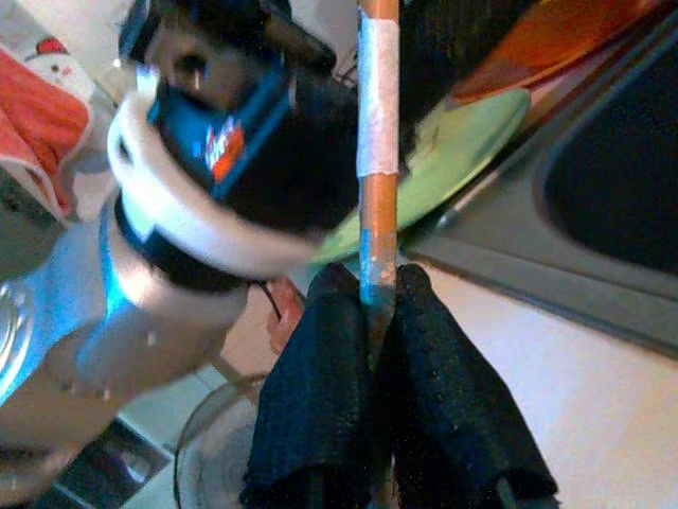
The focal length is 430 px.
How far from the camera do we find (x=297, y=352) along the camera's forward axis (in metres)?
0.07

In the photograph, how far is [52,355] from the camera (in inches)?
5.42

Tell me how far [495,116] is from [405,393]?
33.3 cm

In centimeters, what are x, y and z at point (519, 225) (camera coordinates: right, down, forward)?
(10.3, -1.3, 24.0)

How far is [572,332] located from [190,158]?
14.7 centimetres

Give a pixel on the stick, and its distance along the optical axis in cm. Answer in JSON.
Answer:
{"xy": [377, 159], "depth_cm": 8.1}

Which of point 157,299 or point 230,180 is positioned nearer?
point 230,180

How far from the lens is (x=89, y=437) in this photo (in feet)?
0.56

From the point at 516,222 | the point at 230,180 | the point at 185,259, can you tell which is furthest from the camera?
the point at 516,222

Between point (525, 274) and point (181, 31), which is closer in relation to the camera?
point (181, 31)

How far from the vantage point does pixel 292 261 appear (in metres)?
0.12

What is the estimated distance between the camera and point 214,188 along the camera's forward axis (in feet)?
0.33

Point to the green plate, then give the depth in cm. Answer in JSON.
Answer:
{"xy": [445, 159], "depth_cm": 34.6}

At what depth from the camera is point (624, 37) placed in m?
0.33

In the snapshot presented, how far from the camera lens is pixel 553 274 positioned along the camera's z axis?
194mm

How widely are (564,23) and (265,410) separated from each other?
0.37 m

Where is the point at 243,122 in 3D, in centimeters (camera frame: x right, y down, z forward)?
(-2.1, -2.8, 9.7)

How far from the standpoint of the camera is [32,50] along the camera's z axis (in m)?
0.63

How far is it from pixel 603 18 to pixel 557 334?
280 mm
